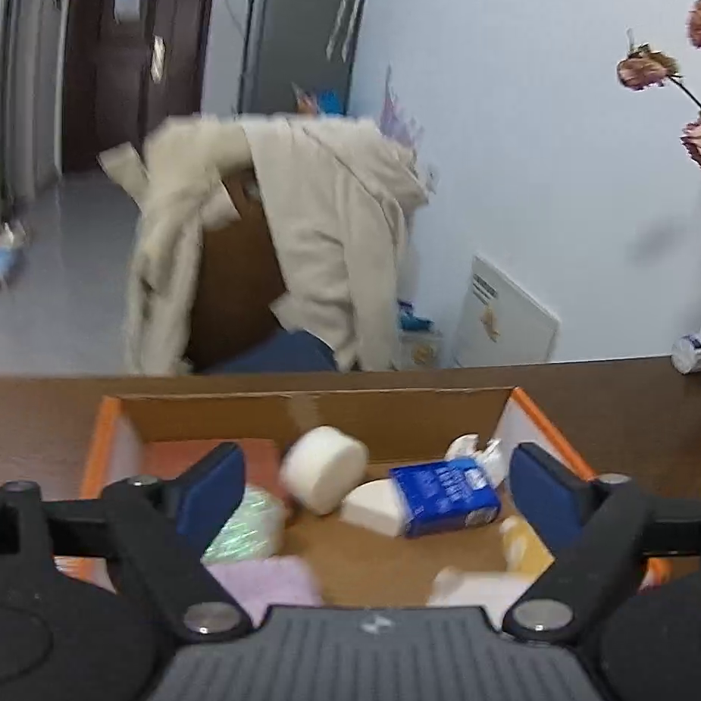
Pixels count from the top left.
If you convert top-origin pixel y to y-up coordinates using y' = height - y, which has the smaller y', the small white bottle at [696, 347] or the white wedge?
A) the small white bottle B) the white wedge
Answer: B
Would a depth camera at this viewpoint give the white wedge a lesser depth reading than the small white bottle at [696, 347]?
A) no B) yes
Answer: B
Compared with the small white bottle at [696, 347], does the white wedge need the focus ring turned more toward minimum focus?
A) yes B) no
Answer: A
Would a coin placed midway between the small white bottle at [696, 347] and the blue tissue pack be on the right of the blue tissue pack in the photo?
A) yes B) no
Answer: A
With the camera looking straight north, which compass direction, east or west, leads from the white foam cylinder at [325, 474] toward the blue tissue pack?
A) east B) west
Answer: A
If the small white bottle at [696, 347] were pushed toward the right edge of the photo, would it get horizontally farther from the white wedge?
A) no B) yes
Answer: B
